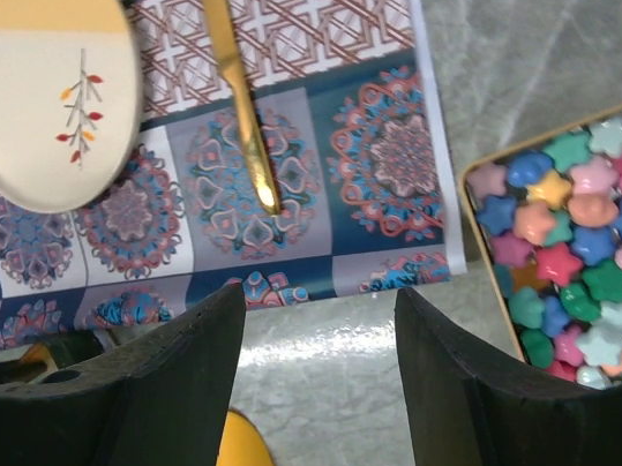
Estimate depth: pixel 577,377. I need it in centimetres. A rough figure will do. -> Approximately 25 centimetres.
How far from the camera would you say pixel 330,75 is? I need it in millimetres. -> Approximately 294 millimetres.
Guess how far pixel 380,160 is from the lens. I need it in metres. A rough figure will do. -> Approximately 0.29 metres.
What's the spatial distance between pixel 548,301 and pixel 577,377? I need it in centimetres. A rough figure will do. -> Approximately 5 centimetres.
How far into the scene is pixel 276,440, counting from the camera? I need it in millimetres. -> Approximately 355 millimetres.
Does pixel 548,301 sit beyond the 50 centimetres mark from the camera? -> No.
